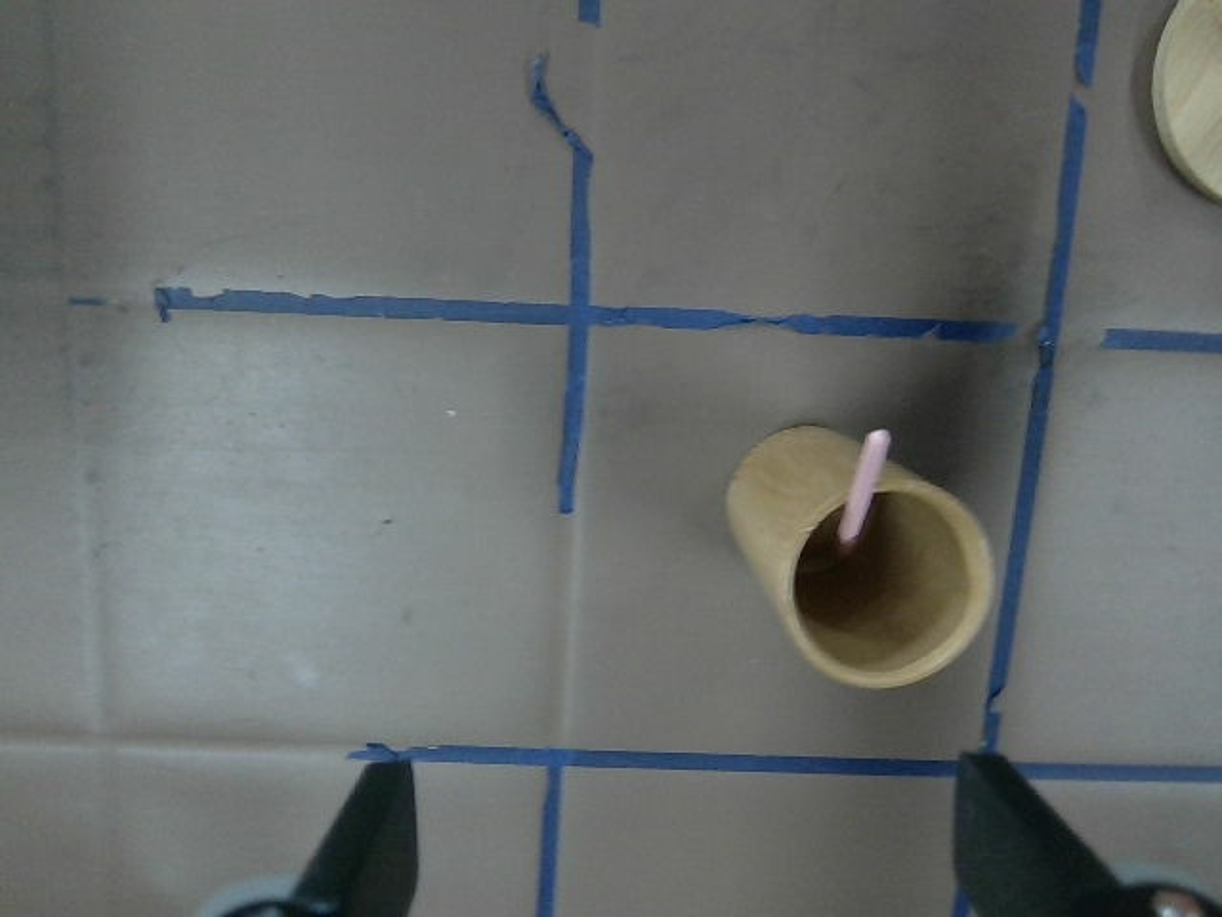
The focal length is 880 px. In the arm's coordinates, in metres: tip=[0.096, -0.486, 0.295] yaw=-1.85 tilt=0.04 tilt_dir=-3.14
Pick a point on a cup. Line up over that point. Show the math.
Cup: pixel (881, 612)
Spot straight below the gripper: (633, 493)
Error right in the picture: about 0.109 m
Error up in the picture: about -0.045 m
Picture right, in the arm's axes = (cos(yaw), sin(yaw)) = (cos(-1.85), sin(-1.85)) = (-0.276, -0.961)
Picture up, in the arm's axes = (-sin(yaw), cos(yaw)) = (0.961, -0.276)
Move = error right * picture right + error up * picture up = 0.109 * (-0.276, -0.961) + (-0.045) * (0.961, -0.276) = (-0.073, -0.092) m
Goal = tip + move = (0.096, -0.486) + (-0.073, -0.092) = (0.023, -0.578) m
Distance to move = sqrt((-0.073)^2 + (-0.092)^2) = 0.117 m
Lined up before the move (within 0.02 m)? 0.117 >= 0.02, so no
